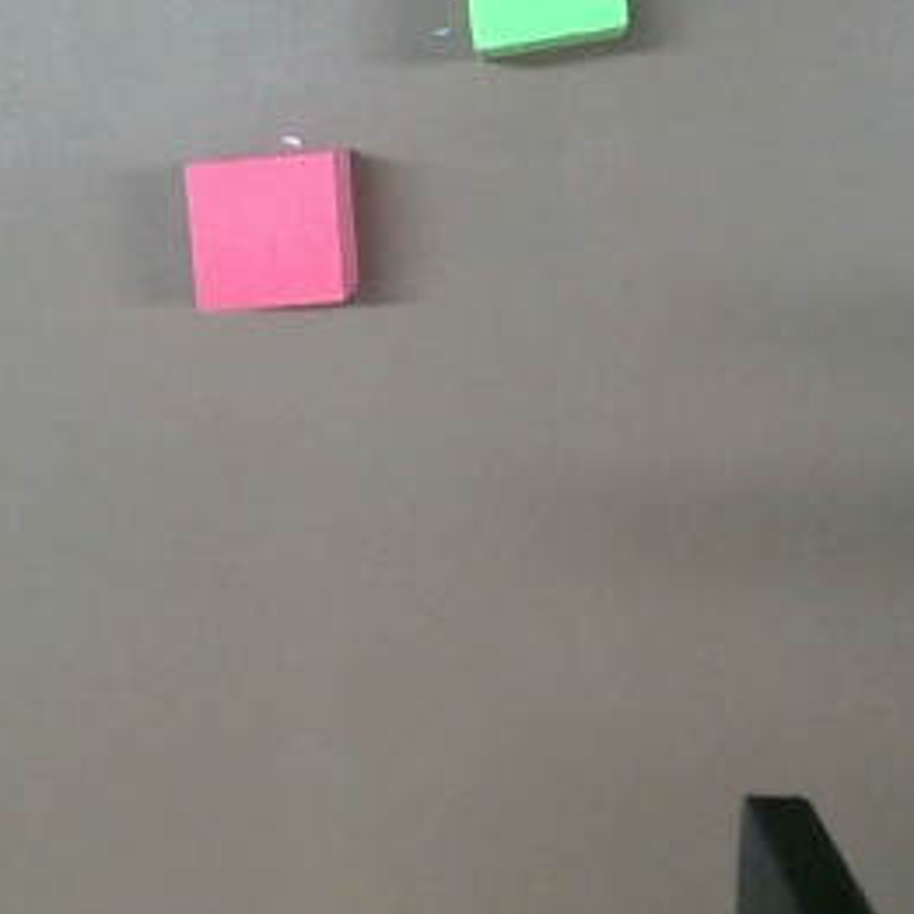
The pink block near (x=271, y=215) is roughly 6.4 centimetres across.
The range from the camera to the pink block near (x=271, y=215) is 53.7 centimetres.
